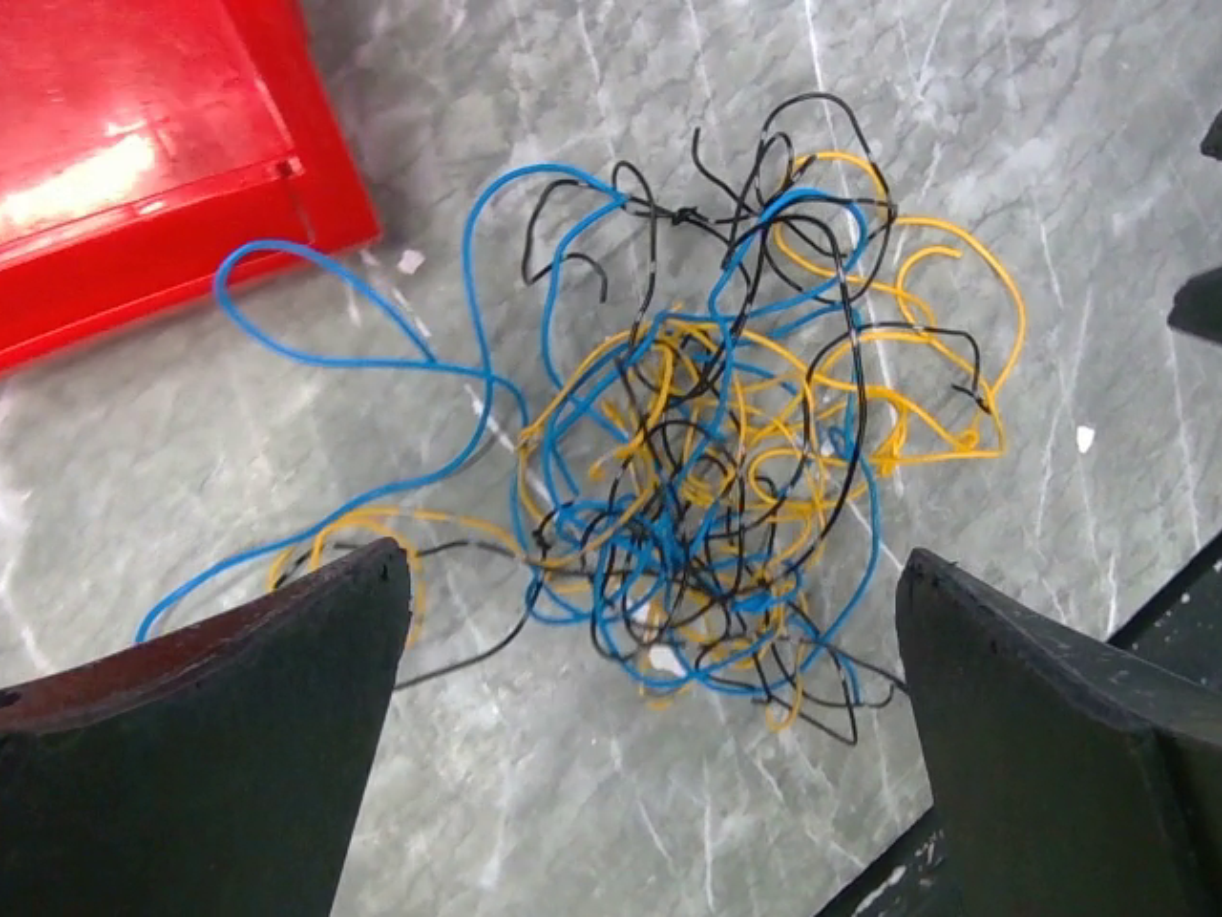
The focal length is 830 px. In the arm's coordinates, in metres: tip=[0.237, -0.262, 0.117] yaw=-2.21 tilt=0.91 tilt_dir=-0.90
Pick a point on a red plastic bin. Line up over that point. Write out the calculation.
Red plastic bin: pixel (71, 174)
Where the gripper would land: (557, 512)
Error right in the image ~ -0.124 m
Error up in the image ~ 0.088 m
Image right, in the arm's axes = (cos(yaw), sin(yaw)) = (cos(-2.21), sin(-2.21)) = (-0.597, -0.803)
Image up, in the arm's axes = (-sin(yaw), cos(yaw)) = (0.803, -0.597)
Move = error right * image right + error up * image up = -0.124 * (-0.597, -0.803) + 0.088 * (0.803, -0.597) = (0.145, 0.047) m
Goal = tip + move = (0.237, -0.262) + (0.145, 0.047) = (0.382, -0.215) m
Distance to move = sqrt(0.145**2 + 0.047**2) = 0.152 m
Lined up before moving (within 0.02 m)? 0.152 >= 0.02, so no
